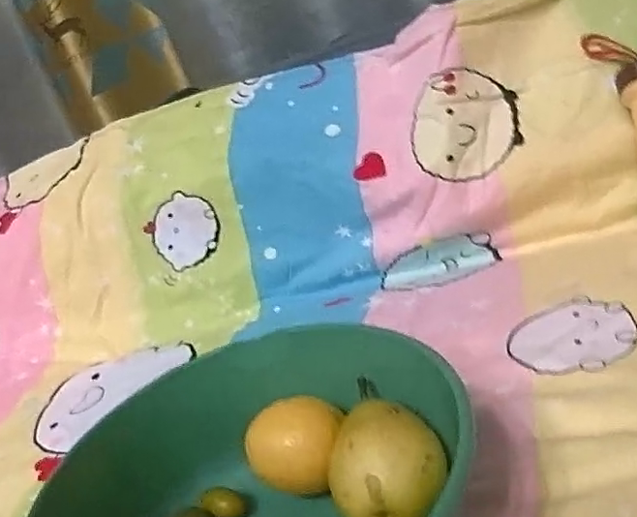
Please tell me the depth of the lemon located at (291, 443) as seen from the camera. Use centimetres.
29 centimetres
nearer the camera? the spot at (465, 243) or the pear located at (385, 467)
the pear located at (385, 467)
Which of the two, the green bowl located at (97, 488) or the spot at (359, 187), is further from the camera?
the spot at (359, 187)
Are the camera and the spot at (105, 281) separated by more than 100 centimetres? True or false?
false
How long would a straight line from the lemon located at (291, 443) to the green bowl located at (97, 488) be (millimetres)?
107 millimetres
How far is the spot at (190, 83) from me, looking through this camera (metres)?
1.00 metres
